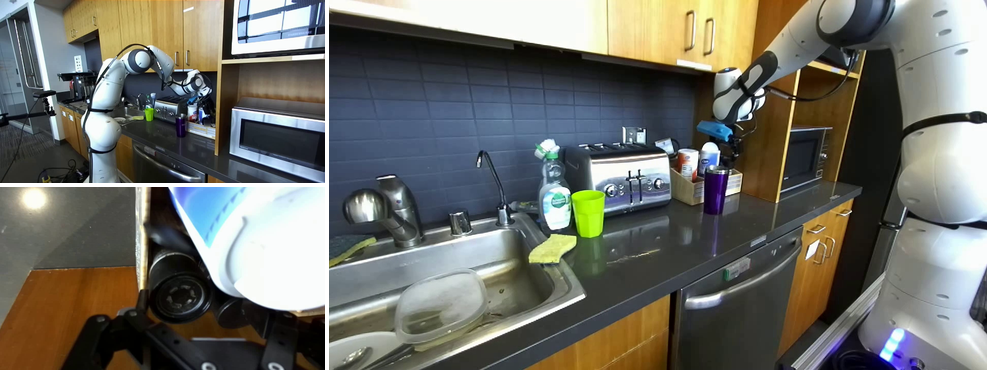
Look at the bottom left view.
Measured in 3D, the distance from the smooth white canister near (269, 263) to the spot at (79, 242) is 0.266 meters.
The actual distance between the spot at (87, 199) and the spot at (179, 277) is close to 0.175 meters.
Measured from the camera, the smooth white canister near (269, 263) is 0.089 meters away.
